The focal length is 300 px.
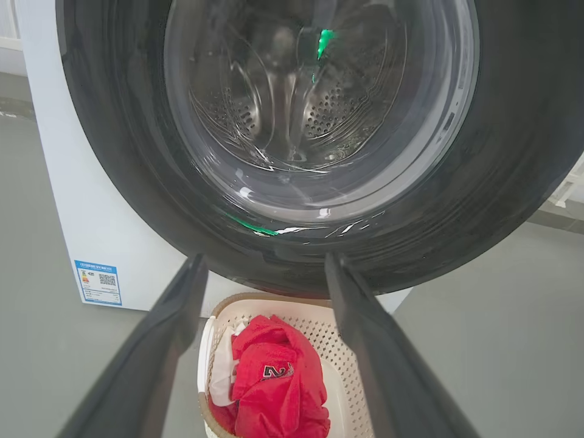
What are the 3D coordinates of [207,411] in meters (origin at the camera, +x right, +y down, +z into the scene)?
(-0.096, 0.219, 0.333)

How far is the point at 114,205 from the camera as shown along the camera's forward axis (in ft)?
1.294

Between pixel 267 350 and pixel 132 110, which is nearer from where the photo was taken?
pixel 132 110

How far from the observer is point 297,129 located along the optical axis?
392mm

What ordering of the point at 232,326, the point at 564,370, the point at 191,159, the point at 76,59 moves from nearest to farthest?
the point at 76,59 < the point at 191,159 < the point at 232,326 < the point at 564,370

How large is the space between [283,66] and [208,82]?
91 millimetres

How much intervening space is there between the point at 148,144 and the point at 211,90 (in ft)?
0.324

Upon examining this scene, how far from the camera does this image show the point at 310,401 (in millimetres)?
373

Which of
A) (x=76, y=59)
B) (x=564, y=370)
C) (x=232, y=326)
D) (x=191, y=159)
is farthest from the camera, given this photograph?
(x=564, y=370)

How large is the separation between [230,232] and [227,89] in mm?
181

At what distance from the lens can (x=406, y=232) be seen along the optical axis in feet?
1.285

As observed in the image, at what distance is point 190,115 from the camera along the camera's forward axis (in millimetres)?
346

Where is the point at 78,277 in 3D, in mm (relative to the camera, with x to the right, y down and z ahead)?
(-363, 100, 474)

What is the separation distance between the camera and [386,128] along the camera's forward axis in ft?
1.264

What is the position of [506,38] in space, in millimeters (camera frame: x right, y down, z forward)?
(198, -167, 279)

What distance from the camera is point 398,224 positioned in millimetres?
396

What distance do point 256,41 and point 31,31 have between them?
0.236 metres

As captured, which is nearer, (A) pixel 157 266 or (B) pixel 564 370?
(A) pixel 157 266

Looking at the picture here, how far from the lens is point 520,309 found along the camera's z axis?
0.890 m

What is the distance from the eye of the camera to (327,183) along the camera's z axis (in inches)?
16.56

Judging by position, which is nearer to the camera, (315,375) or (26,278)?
(315,375)

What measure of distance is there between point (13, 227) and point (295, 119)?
686mm

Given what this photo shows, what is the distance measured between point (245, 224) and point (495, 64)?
0.319 metres
